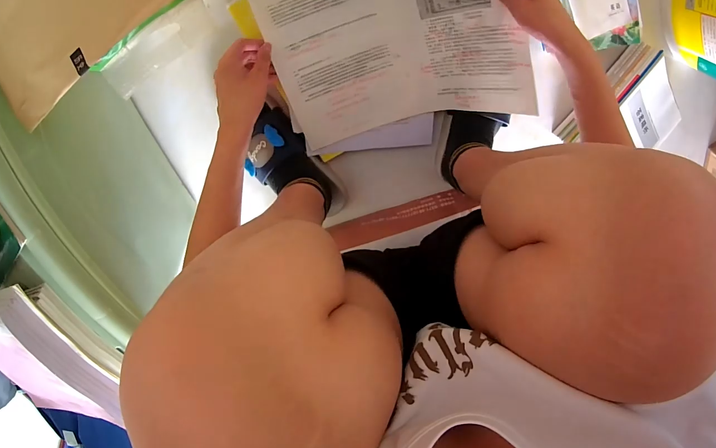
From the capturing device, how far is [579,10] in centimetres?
36.3

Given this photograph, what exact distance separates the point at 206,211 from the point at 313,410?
0.303 metres

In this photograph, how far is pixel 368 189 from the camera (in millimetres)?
609

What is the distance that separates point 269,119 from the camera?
0.493m

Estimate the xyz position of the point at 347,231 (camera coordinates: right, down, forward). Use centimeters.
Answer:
(-2.0, 1.3, 63.3)

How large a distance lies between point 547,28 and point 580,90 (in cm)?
8.0

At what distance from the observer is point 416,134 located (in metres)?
0.548

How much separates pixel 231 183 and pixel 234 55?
17.2cm

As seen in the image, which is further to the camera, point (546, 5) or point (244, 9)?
point (244, 9)

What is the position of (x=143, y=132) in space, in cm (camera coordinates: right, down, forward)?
(-36.1, -14.3, 47.1)

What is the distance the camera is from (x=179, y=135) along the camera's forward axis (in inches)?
20.84

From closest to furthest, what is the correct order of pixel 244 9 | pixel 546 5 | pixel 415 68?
pixel 546 5
pixel 244 9
pixel 415 68

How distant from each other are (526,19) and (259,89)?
33.4 cm

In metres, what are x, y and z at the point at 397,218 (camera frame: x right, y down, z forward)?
(0.071, -0.010, 0.609)

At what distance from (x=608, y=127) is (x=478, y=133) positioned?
8.95 inches

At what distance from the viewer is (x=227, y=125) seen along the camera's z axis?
390mm

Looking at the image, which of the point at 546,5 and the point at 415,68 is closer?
the point at 546,5

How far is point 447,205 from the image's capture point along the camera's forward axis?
1.946 ft

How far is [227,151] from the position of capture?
387 mm

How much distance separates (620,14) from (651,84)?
0.563 feet

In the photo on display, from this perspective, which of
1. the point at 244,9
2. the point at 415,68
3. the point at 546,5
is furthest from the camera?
the point at 415,68

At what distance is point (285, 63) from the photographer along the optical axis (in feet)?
1.446
